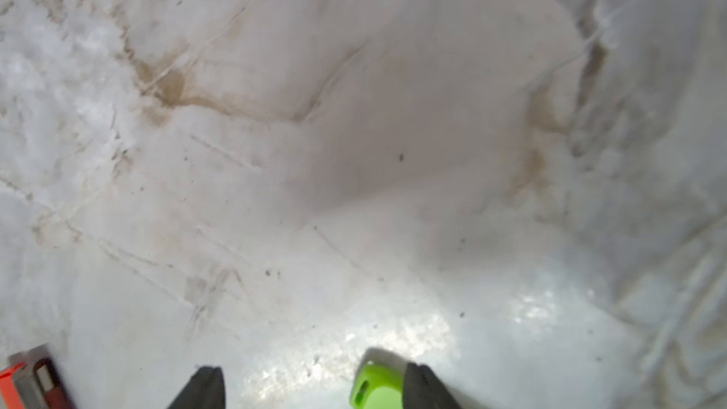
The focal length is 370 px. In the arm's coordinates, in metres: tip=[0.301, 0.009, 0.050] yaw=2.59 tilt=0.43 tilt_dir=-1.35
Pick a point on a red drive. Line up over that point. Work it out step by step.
Red drive: pixel (36, 401)
Going straight down, the gripper lands at: (351, 308)
Offset right in the picture ≈ -0.151 m
Offset up in the picture ≈ -0.064 m
Picture right, in the arm's axes = (cos(yaw), sin(yaw)) = (cos(2.59), sin(2.59)) = (-0.852, 0.524)
Picture up, in the arm's axes = (-sin(yaw), cos(yaw)) = (-0.524, -0.852)
Move = offset right × picture right + offset up × picture up = -0.151 × (-0.852, 0.524) + (-0.064) × (-0.524, -0.852) = (0.162, -0.025) m
Target = tip + move = (0.301, 0.009) + (0.162, -0.025) = (0.463, -0.016) m
Length of the move = √(0.162² + (-0.025)²) = 0.164 m
Already lined up (within 0.02 m)? 0.164 ≥ 0.02, so no
